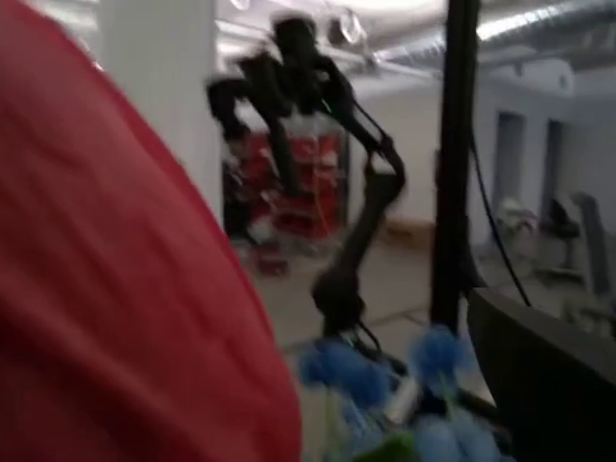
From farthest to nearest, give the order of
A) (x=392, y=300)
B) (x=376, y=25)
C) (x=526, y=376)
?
(x=376, y=25), (x=392, y=300), (x=526, y=376)

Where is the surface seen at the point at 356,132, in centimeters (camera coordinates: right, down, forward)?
(9.0, -18.4, 78.5)

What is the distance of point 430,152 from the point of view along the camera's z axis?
5273 millimetres

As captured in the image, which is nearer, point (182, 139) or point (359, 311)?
point (359, 311)

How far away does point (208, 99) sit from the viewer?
617mm

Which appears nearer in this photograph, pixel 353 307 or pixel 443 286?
pixel 443 286

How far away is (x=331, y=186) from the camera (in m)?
5.186

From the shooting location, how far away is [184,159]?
2.746 meters

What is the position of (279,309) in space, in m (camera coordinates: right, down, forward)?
(-0.235, 0.648, 3.450)

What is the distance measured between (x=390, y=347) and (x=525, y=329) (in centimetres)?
283.0

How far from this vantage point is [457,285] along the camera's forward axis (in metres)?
0.555

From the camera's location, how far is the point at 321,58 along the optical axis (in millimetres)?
615

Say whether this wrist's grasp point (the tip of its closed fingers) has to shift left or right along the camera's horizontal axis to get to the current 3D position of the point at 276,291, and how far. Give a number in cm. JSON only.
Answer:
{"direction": "left", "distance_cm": 30.1}

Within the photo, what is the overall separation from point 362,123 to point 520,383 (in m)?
0.717

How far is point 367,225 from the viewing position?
81.3cm

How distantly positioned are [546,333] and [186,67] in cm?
297.3

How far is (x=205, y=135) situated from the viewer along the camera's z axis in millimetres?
2856

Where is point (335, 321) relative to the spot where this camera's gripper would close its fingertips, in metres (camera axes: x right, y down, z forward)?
(0.039, 0.149, 0.667)

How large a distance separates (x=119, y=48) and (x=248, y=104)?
2.373 meters

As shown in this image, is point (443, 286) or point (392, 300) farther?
point (392, 300)

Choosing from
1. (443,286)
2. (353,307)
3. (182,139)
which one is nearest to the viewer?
(443,286)

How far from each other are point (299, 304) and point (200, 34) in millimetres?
2171

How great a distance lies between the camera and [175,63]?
8.745 ft

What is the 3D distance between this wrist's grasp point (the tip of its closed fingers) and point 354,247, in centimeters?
69.1

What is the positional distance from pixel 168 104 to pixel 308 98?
7.507 feet

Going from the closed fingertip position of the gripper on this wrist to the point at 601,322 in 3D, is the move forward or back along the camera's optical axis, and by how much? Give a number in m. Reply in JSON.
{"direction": "forward", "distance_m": 0.753}

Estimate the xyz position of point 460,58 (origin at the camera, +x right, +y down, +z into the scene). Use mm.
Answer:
(190, -215, 519)
